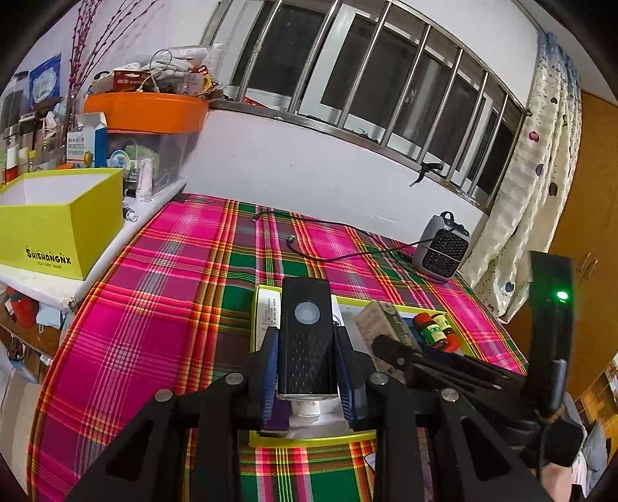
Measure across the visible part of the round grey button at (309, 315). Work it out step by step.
Actual span ≈ 1.3 cm
Edges: (298, 304), (316, 322)
Span in pixels = sqrt((316 - 298)^2 + (322 - 304)^2) = 25 px
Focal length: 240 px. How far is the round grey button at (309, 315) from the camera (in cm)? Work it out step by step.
Distance = focal length * actual span / span in pixels = 240 * 1.3 / 25 = 12.5 cm
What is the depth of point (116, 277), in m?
0.211
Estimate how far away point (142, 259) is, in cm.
25.1
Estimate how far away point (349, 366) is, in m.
0.086
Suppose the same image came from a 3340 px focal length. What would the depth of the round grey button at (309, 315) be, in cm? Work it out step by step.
Distance = focal length * actual span / span in pixels = 3340 * 1.3 / 25 = 173.7 cm
